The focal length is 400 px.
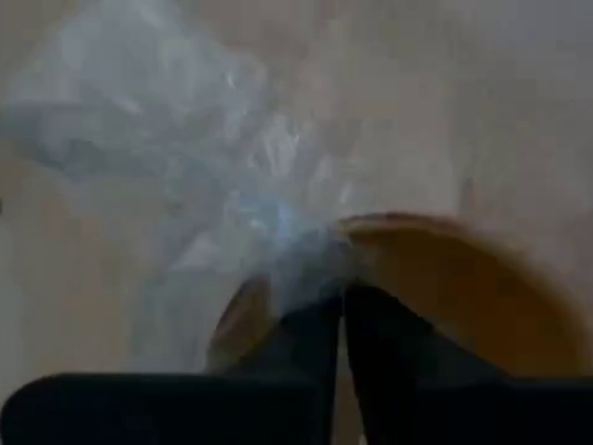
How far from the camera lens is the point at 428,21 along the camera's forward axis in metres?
0.215

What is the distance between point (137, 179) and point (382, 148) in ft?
0.416

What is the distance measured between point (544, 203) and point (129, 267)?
0.212m

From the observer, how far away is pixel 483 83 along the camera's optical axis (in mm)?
209

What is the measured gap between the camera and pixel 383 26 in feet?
0.700

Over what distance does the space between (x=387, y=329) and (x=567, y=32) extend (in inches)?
8.89

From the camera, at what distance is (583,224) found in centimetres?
19.9

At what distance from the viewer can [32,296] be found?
0.658ft

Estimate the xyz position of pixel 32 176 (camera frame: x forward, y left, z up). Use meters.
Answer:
(0.207, 0.137, 0.024)

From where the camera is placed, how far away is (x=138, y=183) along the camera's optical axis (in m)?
0.206

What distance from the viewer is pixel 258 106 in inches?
8.19

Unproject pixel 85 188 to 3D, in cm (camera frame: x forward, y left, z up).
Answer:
(20.6, 10.8, 1.7)

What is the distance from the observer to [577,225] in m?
0.199

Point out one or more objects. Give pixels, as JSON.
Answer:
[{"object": "mug", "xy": [484, 291]}, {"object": "clear bubble wrap", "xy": [213, 186]}]

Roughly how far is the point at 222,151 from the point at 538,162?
162 millimetres
